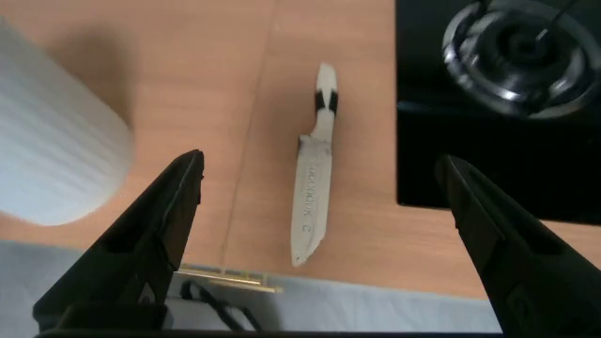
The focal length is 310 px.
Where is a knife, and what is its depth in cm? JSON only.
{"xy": [315, 183], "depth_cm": 38.5}
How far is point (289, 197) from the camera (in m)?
0.40
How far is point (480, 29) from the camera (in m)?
0.48
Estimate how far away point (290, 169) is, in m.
0.41
